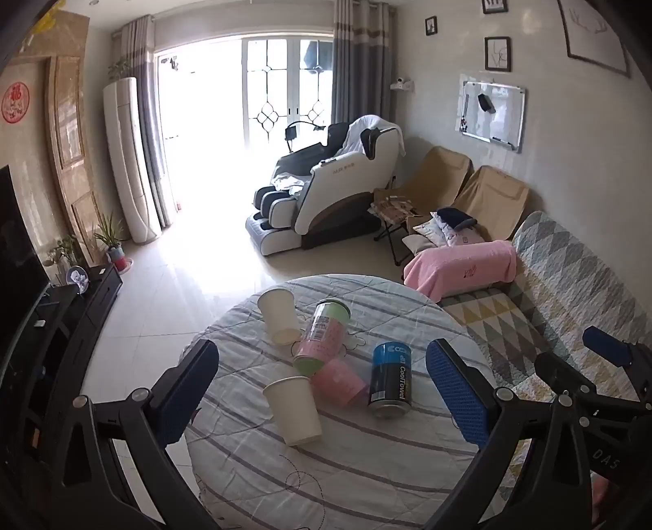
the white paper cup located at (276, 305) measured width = 57 mm
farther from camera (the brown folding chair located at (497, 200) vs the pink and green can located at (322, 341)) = The brown folding chair
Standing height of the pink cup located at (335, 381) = 55 mm
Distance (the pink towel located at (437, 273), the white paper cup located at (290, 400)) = 804 mm
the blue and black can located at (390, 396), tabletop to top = 57 mm
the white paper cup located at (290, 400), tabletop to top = 64 mm
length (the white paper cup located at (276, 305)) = 104 mm
